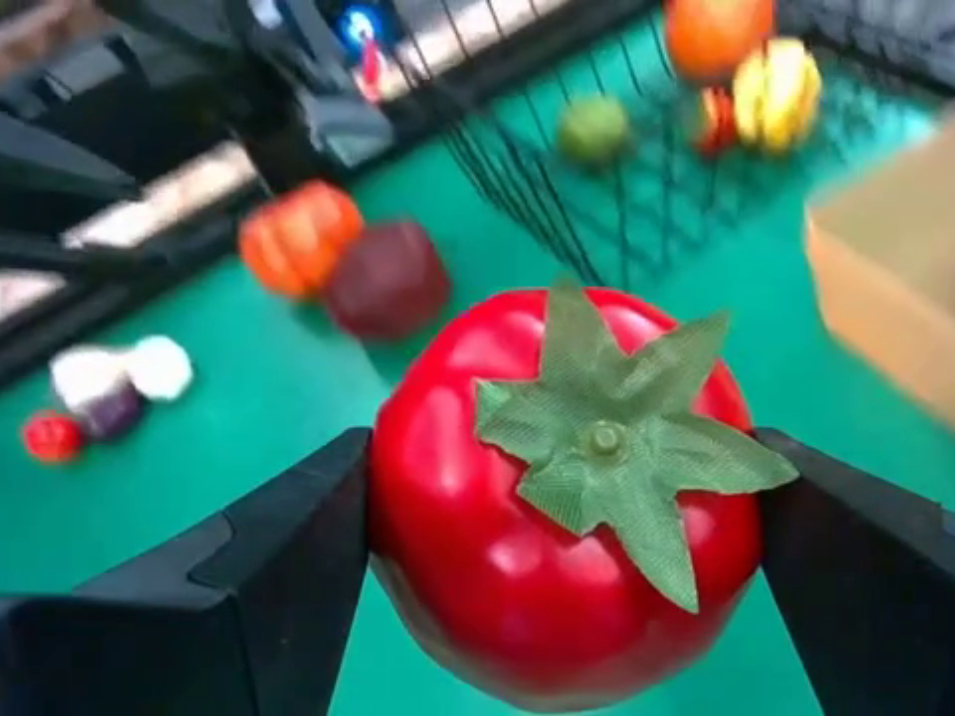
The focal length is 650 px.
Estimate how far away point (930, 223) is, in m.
0.325
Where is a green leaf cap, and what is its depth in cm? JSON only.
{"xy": [568, 500], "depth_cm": 8.6}
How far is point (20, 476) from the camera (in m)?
0.434
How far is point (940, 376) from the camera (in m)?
0.257
